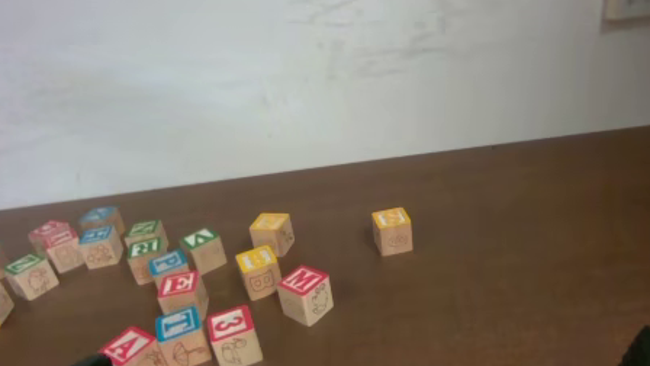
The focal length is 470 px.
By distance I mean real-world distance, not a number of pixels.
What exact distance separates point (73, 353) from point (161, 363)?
0.309ft

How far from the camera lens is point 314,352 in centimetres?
33.4

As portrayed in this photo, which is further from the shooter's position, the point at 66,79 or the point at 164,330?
the point at 66,79

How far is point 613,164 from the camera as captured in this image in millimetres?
524

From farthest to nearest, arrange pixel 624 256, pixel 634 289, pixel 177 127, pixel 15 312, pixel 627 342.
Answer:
pixel 177 127 > pixel 15 312 > pixel 624 256 > pixel 634 289 > pixel 627 342

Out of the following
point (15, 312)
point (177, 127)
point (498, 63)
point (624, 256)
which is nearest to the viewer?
point (624, 256)

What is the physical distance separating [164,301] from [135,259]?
8.1 cm

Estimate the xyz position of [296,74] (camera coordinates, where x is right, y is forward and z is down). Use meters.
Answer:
(-0.033, 0.583, -0.131)

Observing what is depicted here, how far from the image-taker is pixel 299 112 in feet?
1.980

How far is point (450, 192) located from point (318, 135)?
0.627ft

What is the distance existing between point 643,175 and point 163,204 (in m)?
0.563

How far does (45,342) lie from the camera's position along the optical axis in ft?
1.284

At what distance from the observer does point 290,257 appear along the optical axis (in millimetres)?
451

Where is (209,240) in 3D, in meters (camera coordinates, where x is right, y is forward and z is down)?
(-0.108, 0.446, 0.054)

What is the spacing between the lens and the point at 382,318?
13.97 inches

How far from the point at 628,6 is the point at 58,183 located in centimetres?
74.7

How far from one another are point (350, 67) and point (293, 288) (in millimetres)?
317

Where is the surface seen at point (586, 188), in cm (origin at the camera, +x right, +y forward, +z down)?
(27.9, 48.5, 0.5)

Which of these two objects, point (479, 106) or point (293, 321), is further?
point (479, 106)

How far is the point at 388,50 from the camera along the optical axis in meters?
0.570

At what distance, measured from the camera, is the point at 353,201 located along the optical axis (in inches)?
21.08

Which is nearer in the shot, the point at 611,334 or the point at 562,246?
the point at 611,334

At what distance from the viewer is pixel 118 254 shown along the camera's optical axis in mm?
490
